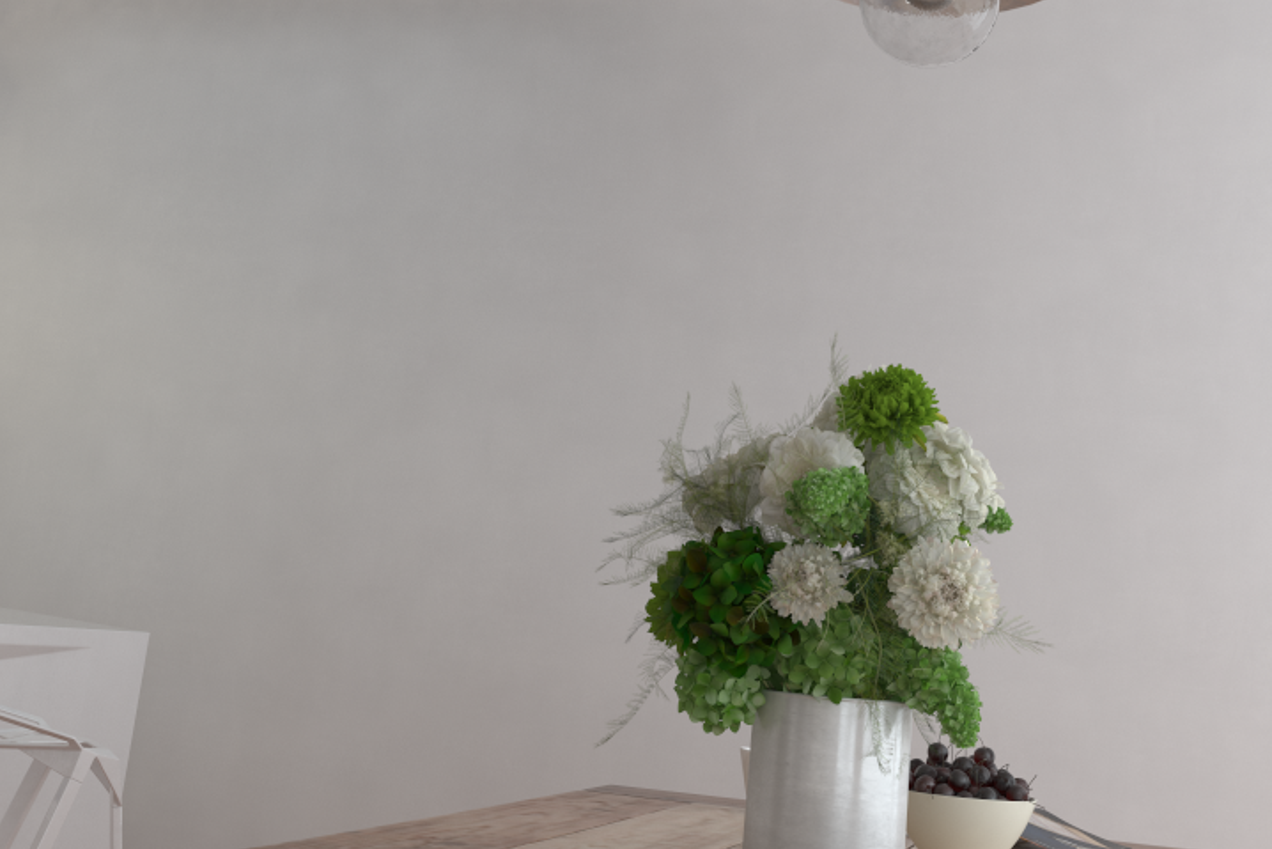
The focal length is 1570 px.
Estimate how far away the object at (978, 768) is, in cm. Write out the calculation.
Edges: (910, 773), (1028, 782)
True span: about 11.9 cm
Span in pixels = sqrt((1028 - 910)^2 + (782 - 773)^2) = 118 px
Depth = focal length * true span / span in pixels = 1570 * 11.9 / 118 = 158.3 cm
